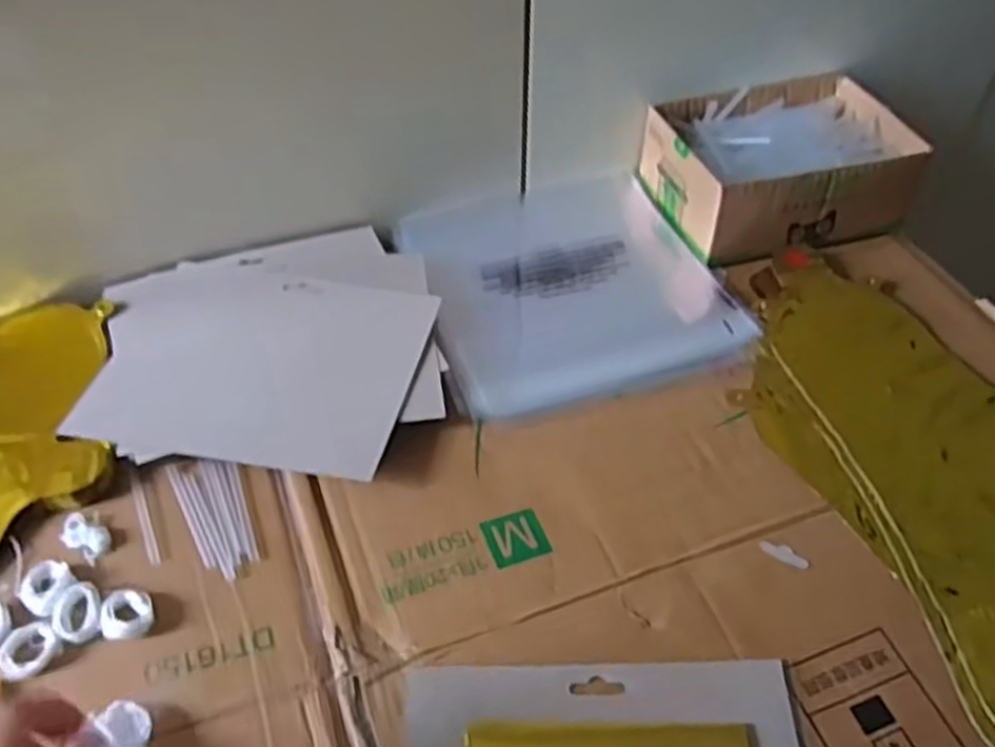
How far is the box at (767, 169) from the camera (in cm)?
64.9
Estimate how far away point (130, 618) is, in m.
0.419
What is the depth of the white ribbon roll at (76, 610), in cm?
42.0
